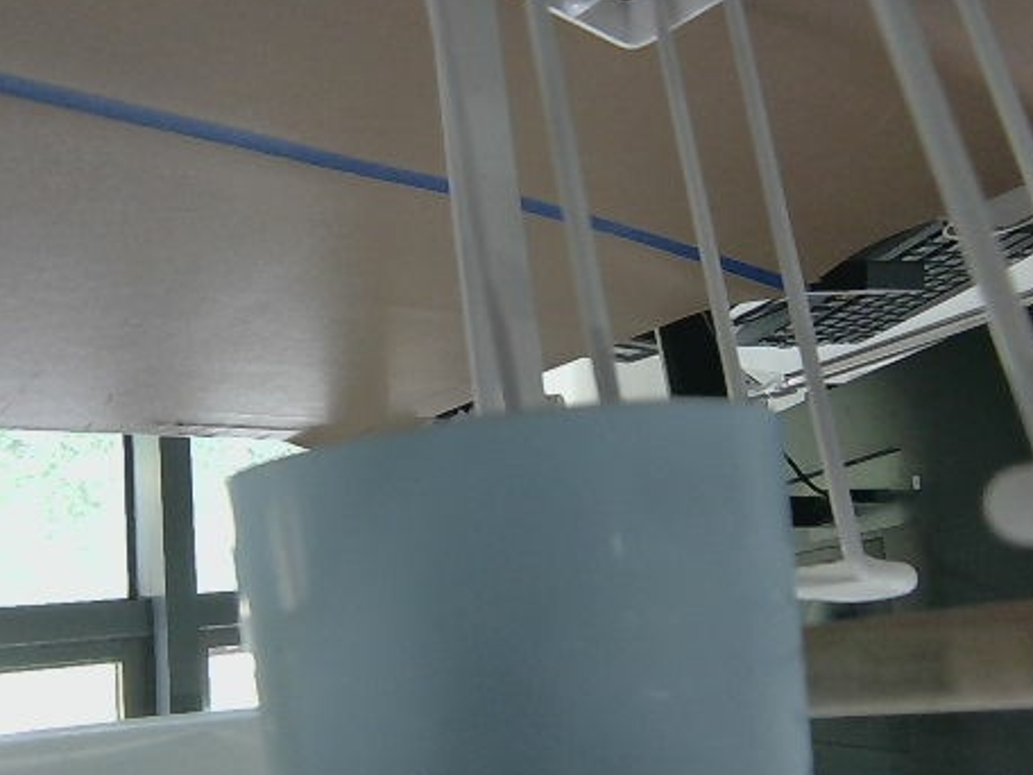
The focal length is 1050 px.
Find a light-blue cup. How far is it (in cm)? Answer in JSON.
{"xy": [526, 626], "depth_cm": 9.1}
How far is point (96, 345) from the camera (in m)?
0.507
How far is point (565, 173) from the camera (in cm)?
15.2
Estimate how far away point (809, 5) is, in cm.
28.9
